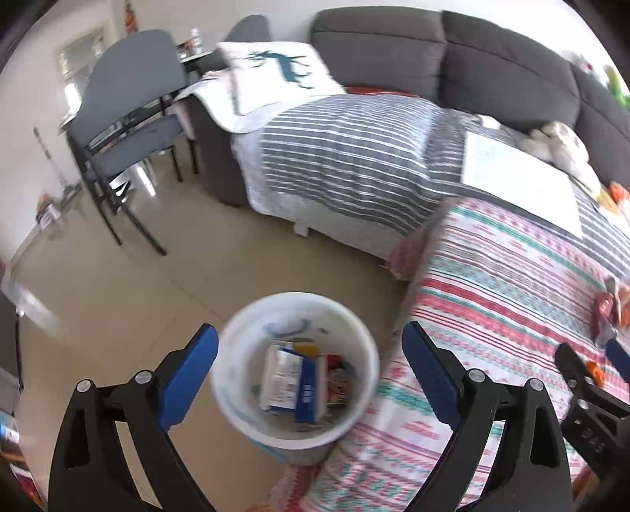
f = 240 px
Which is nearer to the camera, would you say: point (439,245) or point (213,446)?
point (439,245)
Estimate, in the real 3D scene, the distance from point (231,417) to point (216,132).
28.8 inches
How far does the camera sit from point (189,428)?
17.3 inches
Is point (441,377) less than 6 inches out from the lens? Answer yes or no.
yes
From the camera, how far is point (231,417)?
8.0 inches
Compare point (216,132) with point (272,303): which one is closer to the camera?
point (272,303)
